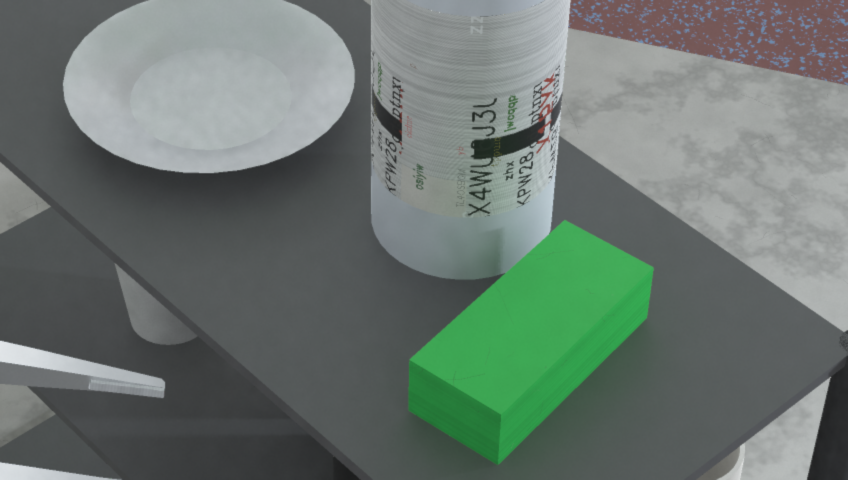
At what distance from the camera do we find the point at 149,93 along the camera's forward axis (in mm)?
1044

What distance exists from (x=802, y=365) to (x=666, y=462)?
8.9 centimetres

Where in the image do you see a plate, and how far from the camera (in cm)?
(208, 83), 105.1 cm

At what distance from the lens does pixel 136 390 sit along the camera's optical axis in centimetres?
89.3

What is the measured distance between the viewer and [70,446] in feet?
4.39

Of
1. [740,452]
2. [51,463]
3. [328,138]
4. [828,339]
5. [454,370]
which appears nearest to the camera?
[454,370]

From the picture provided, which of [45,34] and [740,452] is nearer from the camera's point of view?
[45,34]

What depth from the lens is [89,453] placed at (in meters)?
1.33

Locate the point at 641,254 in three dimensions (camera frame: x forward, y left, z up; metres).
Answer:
(0.969, -0.104, -0.007)

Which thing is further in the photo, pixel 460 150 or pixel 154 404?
pixel 154 404

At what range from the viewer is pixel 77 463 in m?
1.33

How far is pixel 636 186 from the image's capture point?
1548mm

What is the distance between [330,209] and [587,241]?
0.14 m

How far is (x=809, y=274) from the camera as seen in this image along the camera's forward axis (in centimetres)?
148.2

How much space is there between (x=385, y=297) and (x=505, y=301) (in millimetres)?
71

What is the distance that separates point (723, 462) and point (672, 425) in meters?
0.39

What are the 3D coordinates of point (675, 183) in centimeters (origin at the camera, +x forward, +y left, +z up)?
(155.2, -19.3, 4.3)

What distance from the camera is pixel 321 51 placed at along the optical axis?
1056 mm
